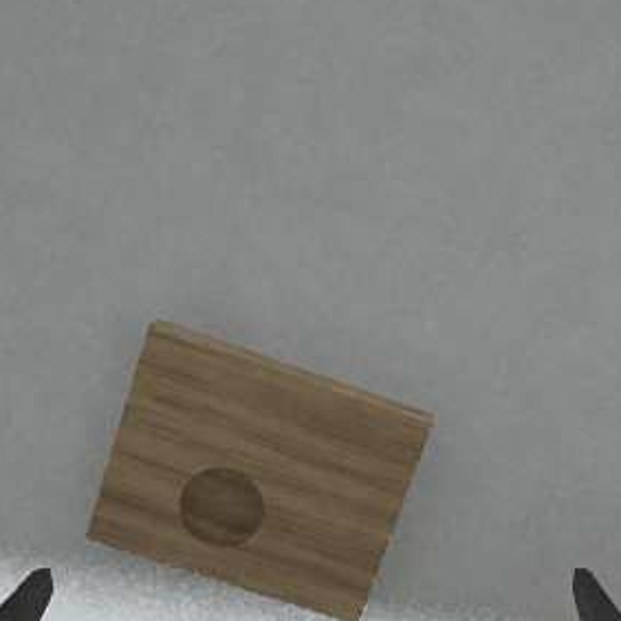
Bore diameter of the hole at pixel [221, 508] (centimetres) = 1.8
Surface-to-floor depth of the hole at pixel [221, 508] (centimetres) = 0.6
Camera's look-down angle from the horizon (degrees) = 81
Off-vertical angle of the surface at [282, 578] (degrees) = 90
